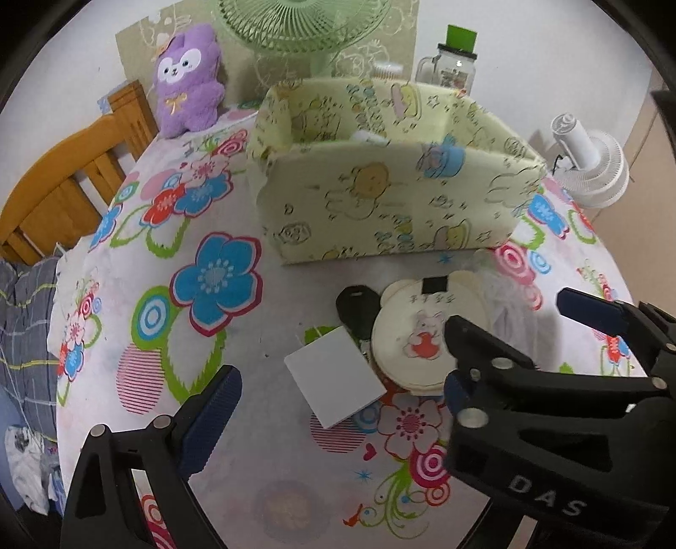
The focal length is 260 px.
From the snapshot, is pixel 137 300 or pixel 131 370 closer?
pixel 131 370

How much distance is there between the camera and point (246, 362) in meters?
0.16

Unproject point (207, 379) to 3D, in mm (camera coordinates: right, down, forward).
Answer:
(-91, 57, 153)

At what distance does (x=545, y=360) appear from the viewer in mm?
157

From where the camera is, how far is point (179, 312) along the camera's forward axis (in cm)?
17.7

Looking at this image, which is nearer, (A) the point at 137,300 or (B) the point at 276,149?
(B) the point at 276,149

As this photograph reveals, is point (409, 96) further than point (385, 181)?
Yes

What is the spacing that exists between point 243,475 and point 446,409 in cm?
13.5

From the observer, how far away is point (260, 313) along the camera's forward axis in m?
0.18

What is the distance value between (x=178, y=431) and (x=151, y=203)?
303mm

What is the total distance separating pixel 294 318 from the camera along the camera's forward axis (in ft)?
0.58

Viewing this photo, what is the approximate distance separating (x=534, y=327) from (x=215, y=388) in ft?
0.74

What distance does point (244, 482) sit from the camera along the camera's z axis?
12.2cm

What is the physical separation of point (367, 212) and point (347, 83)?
0.16 meters

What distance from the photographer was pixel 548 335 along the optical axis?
0.548 feet

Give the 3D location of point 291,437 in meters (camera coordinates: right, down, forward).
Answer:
(-0.030, 0.086, 0.138)

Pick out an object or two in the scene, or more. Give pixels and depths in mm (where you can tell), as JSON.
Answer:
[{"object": "wooden chair", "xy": [63, 190]}, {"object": "cream bear-shaped case", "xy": [418, 338], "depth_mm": 146}, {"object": "white plug block", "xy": [333, 380], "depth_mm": 132}, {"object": "yellow-green fabric box", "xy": [380, 198], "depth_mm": 139}, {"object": "purple plush", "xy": [188, 80]}]

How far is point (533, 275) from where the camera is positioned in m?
0.20
